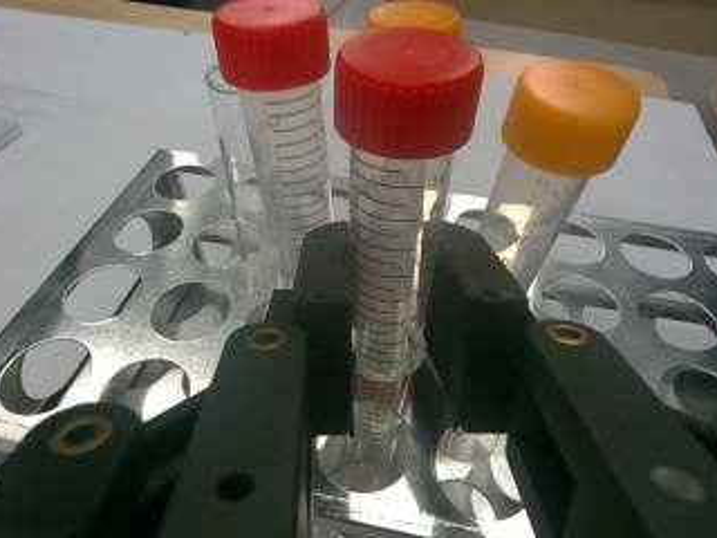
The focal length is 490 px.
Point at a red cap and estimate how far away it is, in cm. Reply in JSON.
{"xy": [269, 32], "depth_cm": 8.1}
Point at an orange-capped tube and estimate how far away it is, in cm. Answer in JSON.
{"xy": [572, 110], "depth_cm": 7.8}
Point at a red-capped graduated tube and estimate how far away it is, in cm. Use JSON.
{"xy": [390, 99], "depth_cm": 5.4}
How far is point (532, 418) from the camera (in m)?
0.071
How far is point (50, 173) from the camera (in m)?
0.272
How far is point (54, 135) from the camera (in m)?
0.298
